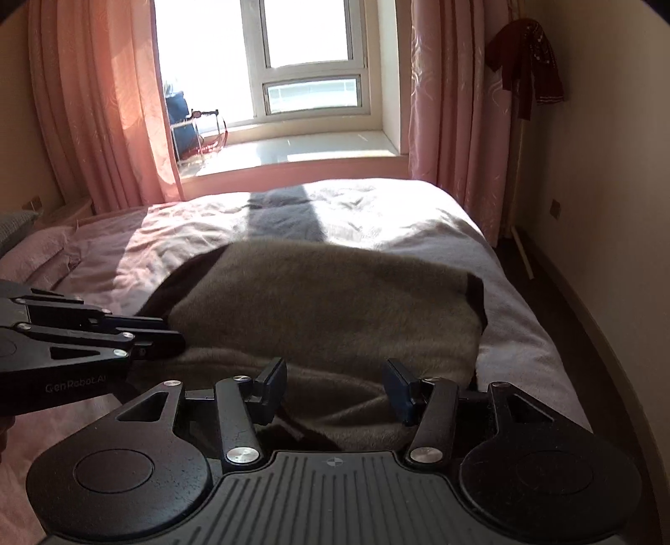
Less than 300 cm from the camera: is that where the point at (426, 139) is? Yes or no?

yes

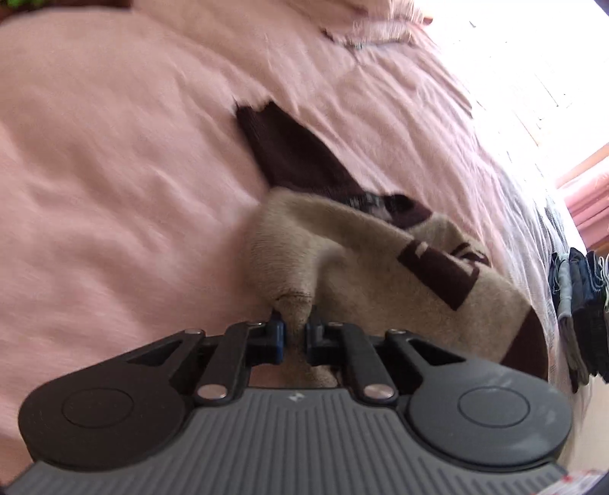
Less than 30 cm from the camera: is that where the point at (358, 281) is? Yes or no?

yes

